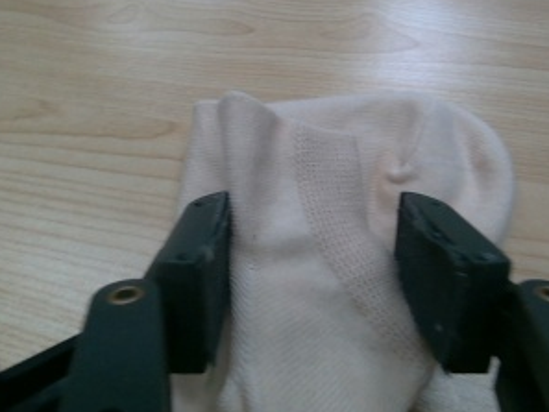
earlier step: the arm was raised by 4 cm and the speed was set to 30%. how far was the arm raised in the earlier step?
the arm was raised by 4 cm.
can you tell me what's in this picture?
a pale pinkish knitted item that looks like a sock lies on a light wood-grain surface, with two dark gripper fingers on either side of it.
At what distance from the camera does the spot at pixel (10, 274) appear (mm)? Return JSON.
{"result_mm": 113}
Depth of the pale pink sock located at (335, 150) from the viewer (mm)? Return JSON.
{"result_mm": 100}
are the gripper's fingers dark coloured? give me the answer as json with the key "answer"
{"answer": "yes"}
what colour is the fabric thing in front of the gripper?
pale pink or beige
